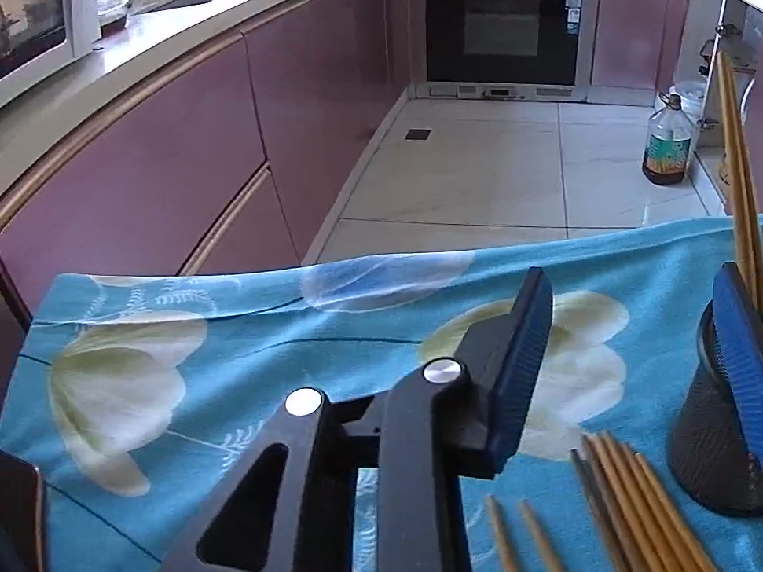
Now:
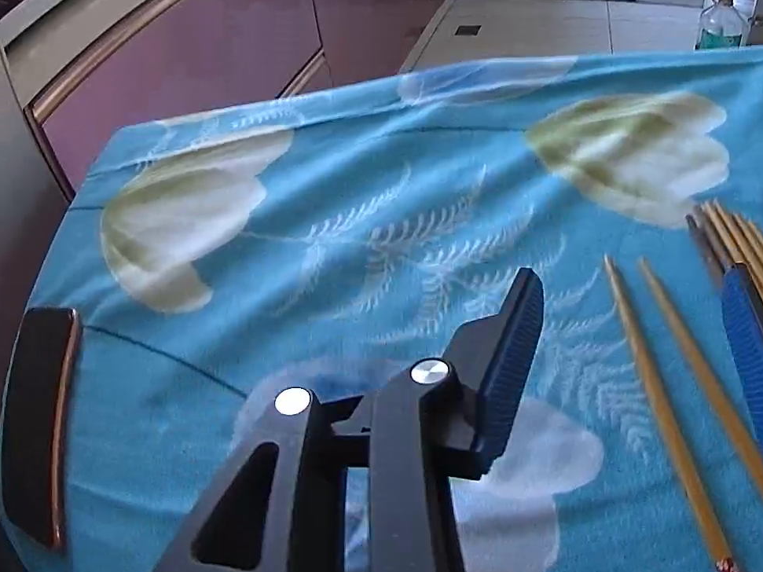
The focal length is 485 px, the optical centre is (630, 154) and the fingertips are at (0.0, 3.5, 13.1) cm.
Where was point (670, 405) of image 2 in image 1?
out of view
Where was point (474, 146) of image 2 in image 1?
[370, 361]
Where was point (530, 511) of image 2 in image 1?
out of view
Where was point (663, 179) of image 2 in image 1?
[554, 403]
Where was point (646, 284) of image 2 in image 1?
[526, 524]
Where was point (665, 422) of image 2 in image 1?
out of view
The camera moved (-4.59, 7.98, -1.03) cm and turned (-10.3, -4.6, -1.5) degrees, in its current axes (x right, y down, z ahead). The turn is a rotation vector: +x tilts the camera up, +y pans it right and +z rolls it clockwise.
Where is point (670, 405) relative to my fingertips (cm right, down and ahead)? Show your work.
Same point in image 1: out of view, so can't triangulate
Depth ≈ 17.5 cm
Right of the camera ≈ 1.6 cm
Down from the camera ≈ 10.0 cm
From the fingertips = (right, down, depth) − fingertips = (1.6, 10.0, 17.5) − (0.0, 3.5, 13.1) = (1.6, 6.5, 4.4) cm
Between the fingers? no
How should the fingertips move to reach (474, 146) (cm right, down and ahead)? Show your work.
Same point in image 1: (370, 361)
Lens distortion: too large to triangulate
Depth ≈ 28.1 cm
Right of the camera ≈ -9.4 cm
Down from the camera ≈ -0.5 cm
From the fingertips = (right, down, depth) − fingertips = (-9.4, -0.5, 28.1) − (0.0, 3.5, 13.1) = (-9.4, -4.0, 15.0) cm
Between the fingers? no
